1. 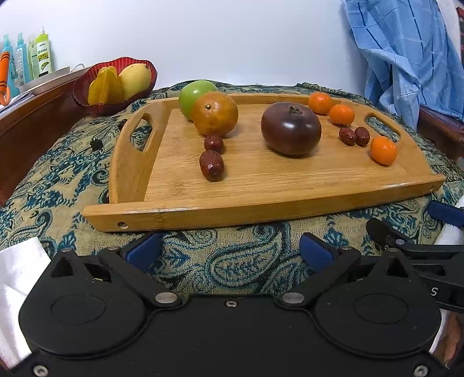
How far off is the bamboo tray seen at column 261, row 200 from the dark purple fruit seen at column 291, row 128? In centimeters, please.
9.1
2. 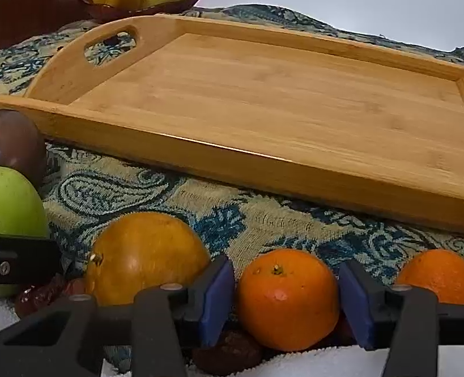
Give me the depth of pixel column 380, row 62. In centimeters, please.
40.1
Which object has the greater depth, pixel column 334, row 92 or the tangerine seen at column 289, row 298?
pixel column 334, row 92
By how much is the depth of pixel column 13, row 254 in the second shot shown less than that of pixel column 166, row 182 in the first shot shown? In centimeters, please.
5.1
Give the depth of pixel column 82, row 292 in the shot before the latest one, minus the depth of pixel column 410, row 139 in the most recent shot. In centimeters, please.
-21.8
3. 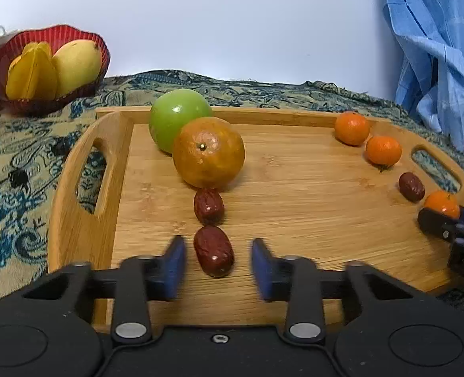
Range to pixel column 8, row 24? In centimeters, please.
46.7
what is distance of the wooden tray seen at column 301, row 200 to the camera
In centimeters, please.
23.4
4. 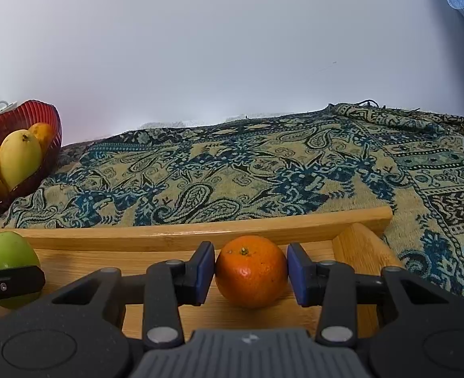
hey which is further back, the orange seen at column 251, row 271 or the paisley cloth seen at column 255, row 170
paisley cloth
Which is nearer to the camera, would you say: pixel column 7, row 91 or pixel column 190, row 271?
pixel column 190, row 271
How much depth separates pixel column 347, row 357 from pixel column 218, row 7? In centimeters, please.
39.0
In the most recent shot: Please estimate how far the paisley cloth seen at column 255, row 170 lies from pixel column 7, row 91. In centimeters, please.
67.1
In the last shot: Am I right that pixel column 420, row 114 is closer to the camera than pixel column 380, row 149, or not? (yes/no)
no
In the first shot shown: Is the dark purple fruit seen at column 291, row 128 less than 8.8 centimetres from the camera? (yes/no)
no
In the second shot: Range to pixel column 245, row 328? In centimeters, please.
14.0
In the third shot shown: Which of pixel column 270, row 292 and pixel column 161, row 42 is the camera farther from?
pixel column 161, row 42
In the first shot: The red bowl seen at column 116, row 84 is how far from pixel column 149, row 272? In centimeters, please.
40.4
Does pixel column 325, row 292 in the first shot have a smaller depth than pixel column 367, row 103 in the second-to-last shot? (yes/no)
yes
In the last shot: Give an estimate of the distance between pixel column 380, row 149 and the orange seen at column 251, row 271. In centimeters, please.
25.1
